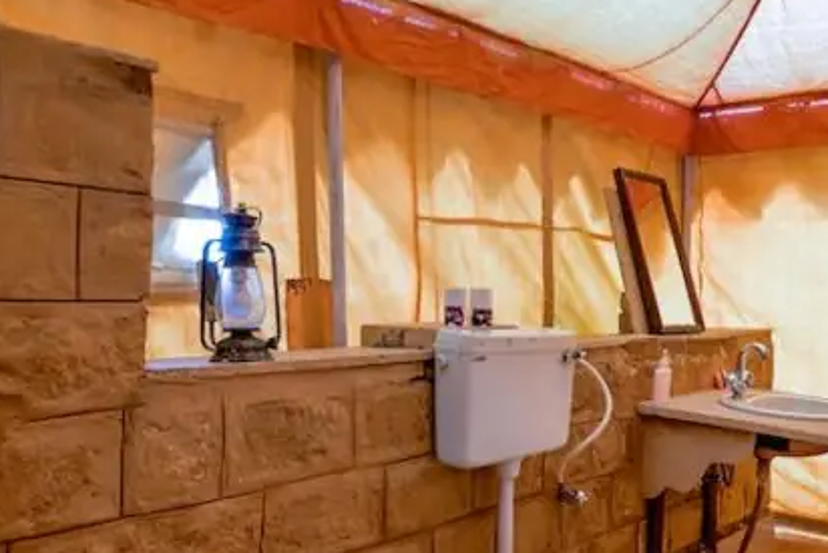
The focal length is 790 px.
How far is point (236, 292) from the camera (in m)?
1.631
